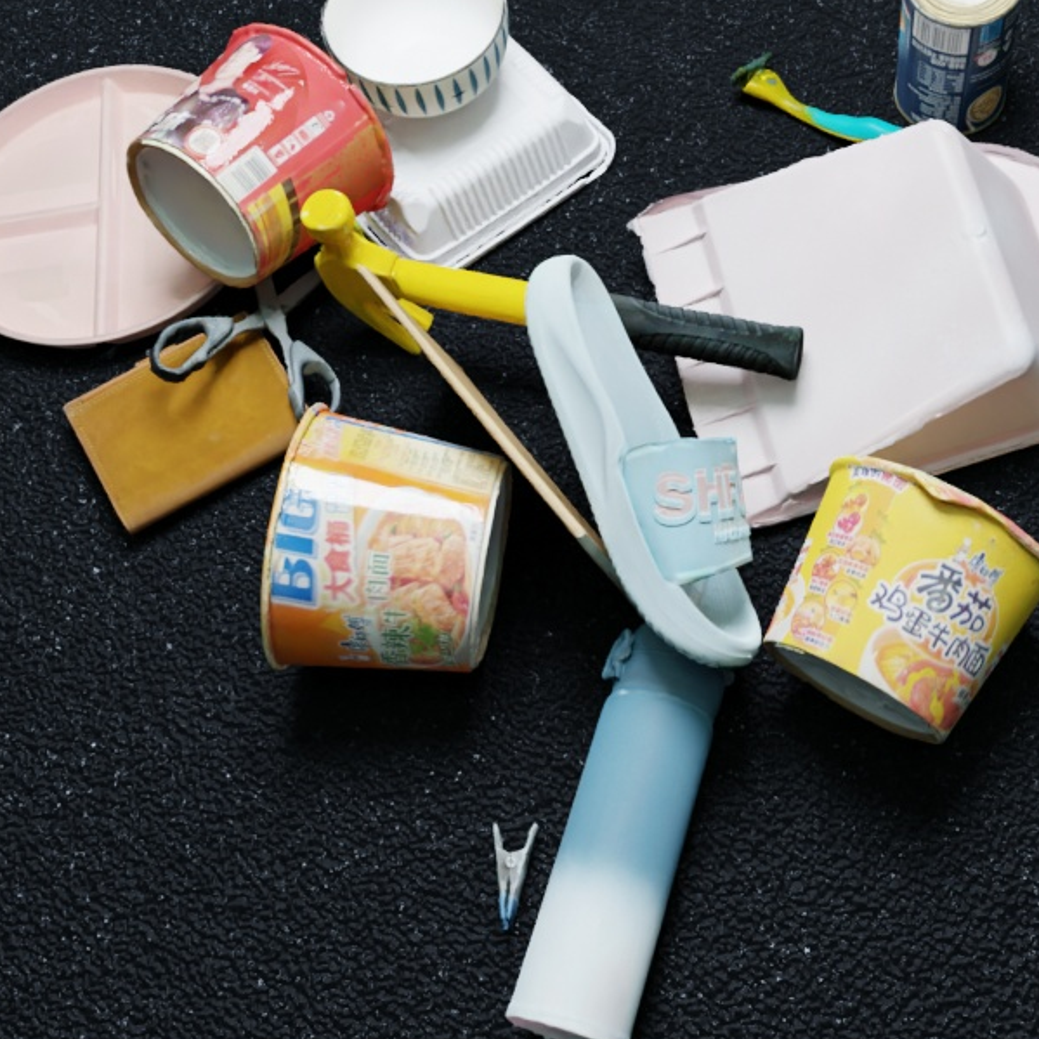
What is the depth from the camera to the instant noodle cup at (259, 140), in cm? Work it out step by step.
Edge pixels: (346, 76), (173, 248)
Physical span parallel to the image plane: about 15.0 cm
Span in the image = sqrt((346 - 173)^2 + (248 - 76)^2) = 244 px
Focal length: about 1590 px
Depth = focal length * physical span / span in the image = 1590 * 15.0 / 244 = 97.7 cm
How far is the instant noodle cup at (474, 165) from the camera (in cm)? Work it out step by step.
Edge pixels: (369, 234), (572, 95)
Physical span parallel to the image plane: about 16.4 cm
Span in the image = sqrt((572 - 369)^2 + (234 - 95)^2) = 246 px
Depth = focal length * physical span / span in the image = 1590 * 16.4 / 246 = 106.0 cm
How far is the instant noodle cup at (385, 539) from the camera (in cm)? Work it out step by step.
Edge pixels: (322, 405), (322, 665)
Physical span parallel to the image plane: about 14.5 cm
Span in the image = 665 - 405 = 260 px
Depth = focal length * physical span / span in the image = 1590 * 14.5 / 260 = 88.7 cm
